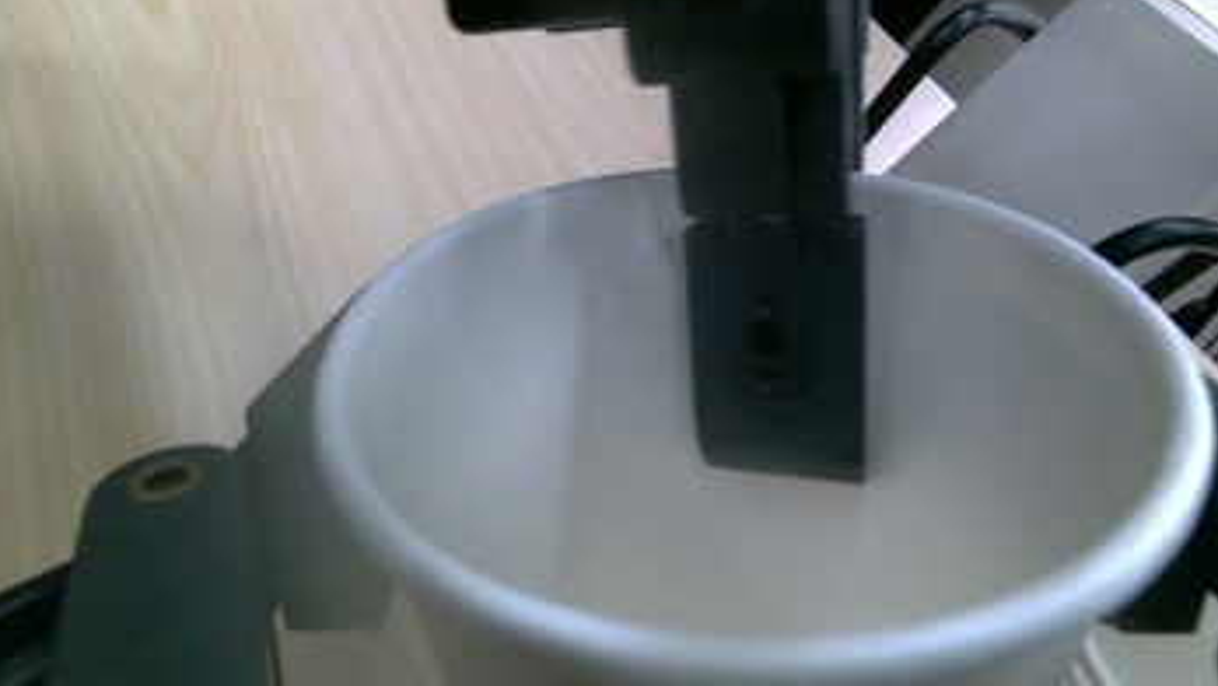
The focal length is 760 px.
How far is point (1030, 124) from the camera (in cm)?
17.8
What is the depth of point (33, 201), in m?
0.18
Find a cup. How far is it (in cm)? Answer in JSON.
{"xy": [600, 561], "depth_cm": 9.7}
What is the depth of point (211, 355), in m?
0.17
